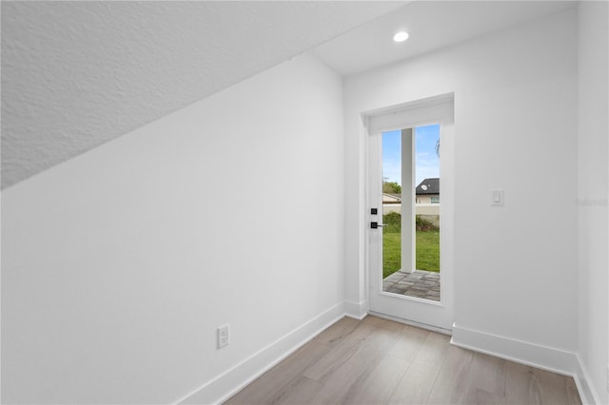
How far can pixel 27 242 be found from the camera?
3.46 feet

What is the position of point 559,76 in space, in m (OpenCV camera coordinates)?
(1.69, -0.84, 1.99)

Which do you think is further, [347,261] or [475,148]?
[347,261]

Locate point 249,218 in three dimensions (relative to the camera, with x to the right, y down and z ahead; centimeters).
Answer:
(-35, 10, 194)

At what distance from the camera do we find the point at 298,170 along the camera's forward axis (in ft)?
7.83

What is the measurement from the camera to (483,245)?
2.24 metres

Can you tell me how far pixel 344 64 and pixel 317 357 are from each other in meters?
2.47

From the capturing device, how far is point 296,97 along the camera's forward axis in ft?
7.79

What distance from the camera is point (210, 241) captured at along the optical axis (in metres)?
1.69

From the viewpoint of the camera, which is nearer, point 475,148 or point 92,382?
point 92,382

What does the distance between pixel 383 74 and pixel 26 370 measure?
2.97 metres

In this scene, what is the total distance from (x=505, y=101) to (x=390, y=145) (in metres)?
0.99

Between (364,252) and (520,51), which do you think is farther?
(364,252)

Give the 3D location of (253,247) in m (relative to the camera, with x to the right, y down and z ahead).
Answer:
(-0.33, 0.30, 1.96)

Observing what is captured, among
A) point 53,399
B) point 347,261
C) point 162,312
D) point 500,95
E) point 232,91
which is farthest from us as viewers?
point 347,261

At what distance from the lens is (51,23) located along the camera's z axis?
0.33 metres

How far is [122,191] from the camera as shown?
51.9 inches

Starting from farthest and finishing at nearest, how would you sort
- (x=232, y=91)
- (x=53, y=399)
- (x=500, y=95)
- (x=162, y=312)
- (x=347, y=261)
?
1. (x=347, y=261)
2. (x=500, y=95)
3. (x=232, y=91)
4. (x=162, y=312)
5. (x=53, y=399)

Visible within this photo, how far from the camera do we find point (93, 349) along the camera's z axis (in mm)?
1229

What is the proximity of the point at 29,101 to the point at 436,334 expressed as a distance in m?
2.86

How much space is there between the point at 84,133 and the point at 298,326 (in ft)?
7.35

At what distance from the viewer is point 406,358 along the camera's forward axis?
2125 mm

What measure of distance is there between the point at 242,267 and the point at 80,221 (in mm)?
916
